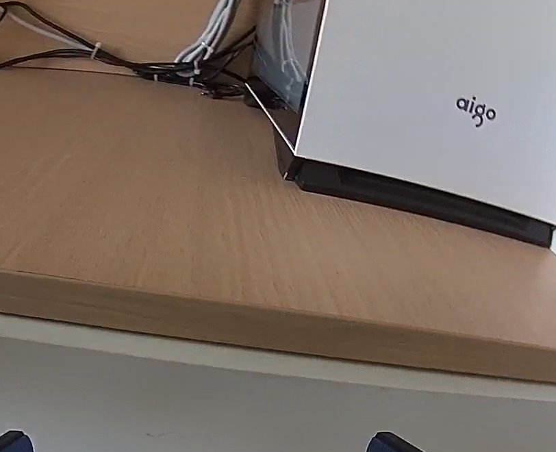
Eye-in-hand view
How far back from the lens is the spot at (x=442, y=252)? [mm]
Around 264 mm.
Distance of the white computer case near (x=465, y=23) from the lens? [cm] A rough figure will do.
27 cm or so.
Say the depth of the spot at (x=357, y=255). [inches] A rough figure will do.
Estimated at 9 in.
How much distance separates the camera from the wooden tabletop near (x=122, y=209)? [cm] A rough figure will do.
It's 22 cm away.
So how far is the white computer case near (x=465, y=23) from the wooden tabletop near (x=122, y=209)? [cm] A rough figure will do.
~22 cm
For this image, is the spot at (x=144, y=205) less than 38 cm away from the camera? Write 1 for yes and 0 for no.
1
